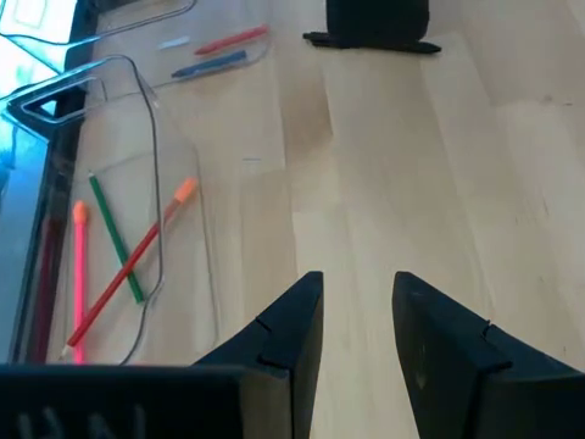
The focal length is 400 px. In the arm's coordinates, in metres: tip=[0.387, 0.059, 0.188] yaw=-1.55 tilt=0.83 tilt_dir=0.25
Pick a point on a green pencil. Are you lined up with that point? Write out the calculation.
Green pencil: at (118, 243)
Going straight down, the gripper lands at: (405, 365)
Error right in the picture ≈ -0.257 m
Error up in the picture ≈ 0.113 m
Picture right, in the arm's axes = (cos(yaw), sin(yaw)) = (cos(-1.55), sin(-1.55)) = (0.021, -1.000)
Picture up, in the arm's axes = (-sin(yaw), cos(yaw)) = (1.000, 0.021)
Move = error right × picture right + error up × picture up = -0.257 × (0.021, -1.000) + 0.113 × (1.000, 0.021) = (0.108, 0.259) m
Target = tip + move = (0.387, 0.059) + (0.108, 0.259) = (0.495, 0.318) m
Length of the move = √(0.108² + 0.259²) = 0.281 m
Lined up (within 0.02 m)? 0.281 ≥ 0.02, so no
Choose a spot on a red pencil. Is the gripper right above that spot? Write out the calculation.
Red pencil: at (187, 189)
Going straight down, the gripper lands at: (405, 365)
Error right in the picture ≈ -0.191 m
Error up in the picture ≈ 0.162 m
Picture right, in the arm's axes = (cos(yaw), sin(yaw)) = (cos(-1.55), sin(-1.55)) = (0.021, -1.000)
Picture up, in the arm's axes = (-sin(yaw), cos(yaw)) = (1.000, 0.021)
Move = error right × picture right + error up × picture up = -0.191 × (0.021, -1.000) + 0.162 × (1.000, 0.021) = (0.158, 0.194) m
Target = tip + move = (0.387, 0.059) + (0.158, 0.194) = (0.545, 0.253) m
Length of the move = √(0.158² + 0.194²) = 0.250 m
Lined up (within 0.02 m)? 0.250 ≥ 0.02, so no
